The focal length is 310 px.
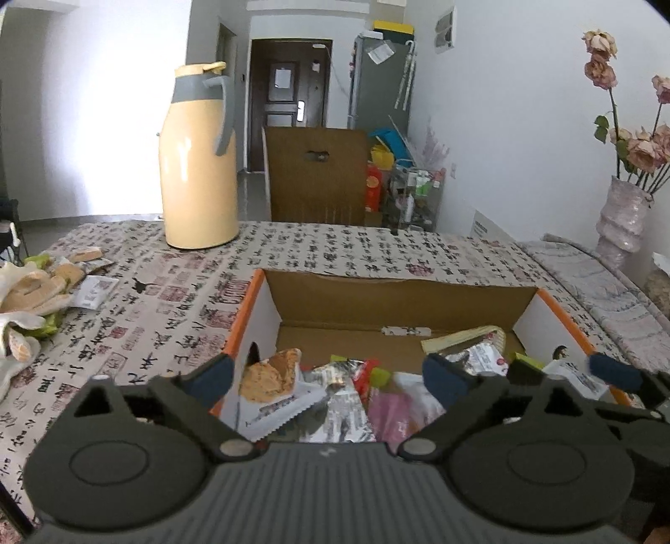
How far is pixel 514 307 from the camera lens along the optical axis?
33.3cm

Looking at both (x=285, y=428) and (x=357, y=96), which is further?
(x=357, y=96)

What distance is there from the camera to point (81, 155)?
2.18 metres

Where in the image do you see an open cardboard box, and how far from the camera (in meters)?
(402, 300), 0.328 meters

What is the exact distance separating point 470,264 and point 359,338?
30.7 cm

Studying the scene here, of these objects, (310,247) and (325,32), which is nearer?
(310,247)

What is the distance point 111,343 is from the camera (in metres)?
0.28

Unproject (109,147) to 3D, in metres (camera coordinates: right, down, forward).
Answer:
(-2.046, -1.238, 2.197)

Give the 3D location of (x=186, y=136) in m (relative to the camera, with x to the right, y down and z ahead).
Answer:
(-0.219, -0.221, 0.409)

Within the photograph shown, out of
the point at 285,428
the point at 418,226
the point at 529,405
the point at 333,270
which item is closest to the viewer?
the point at 529,405

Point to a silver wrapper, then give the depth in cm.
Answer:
(339, 376), 21.3 cm

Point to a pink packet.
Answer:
(390, 412)

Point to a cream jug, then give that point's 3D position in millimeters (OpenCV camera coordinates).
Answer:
(197, 168), at (-205, -174, 436)

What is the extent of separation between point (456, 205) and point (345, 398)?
1800 mm

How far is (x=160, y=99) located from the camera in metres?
2.05

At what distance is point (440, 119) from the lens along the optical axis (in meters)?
1.92

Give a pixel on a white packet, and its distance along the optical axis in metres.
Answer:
(275, 402), 0.194 metres

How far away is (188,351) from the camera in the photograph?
0.969ft

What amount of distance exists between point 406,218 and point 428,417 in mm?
2005

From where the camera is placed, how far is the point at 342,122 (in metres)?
4.18

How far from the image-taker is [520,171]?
3.537 ft

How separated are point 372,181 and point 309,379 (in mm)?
1793
